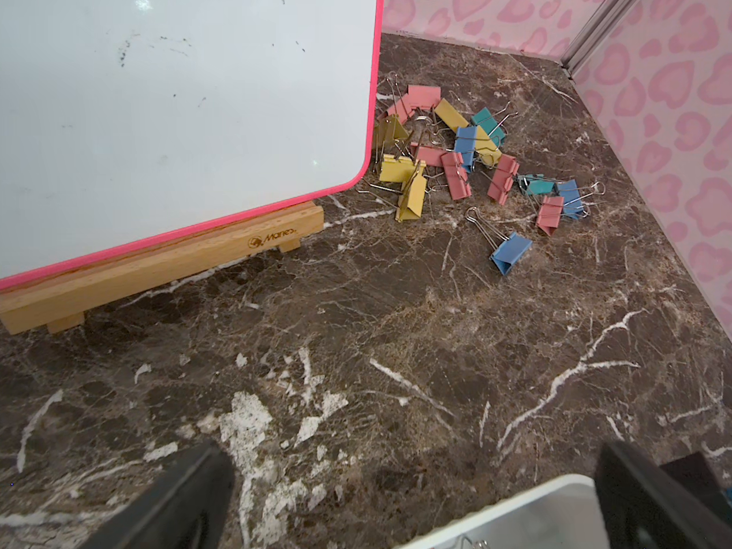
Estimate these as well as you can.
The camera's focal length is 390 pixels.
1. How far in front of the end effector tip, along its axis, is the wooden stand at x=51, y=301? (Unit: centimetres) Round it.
11
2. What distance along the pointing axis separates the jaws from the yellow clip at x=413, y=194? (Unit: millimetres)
316
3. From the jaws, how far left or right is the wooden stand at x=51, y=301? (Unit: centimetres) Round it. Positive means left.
20
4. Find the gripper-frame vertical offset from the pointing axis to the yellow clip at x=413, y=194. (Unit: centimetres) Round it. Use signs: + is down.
5
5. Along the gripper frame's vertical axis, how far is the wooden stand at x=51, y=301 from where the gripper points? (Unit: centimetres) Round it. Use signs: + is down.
4
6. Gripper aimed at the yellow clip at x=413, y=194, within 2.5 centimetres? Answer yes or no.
no
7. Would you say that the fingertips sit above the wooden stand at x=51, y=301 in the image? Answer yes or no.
no
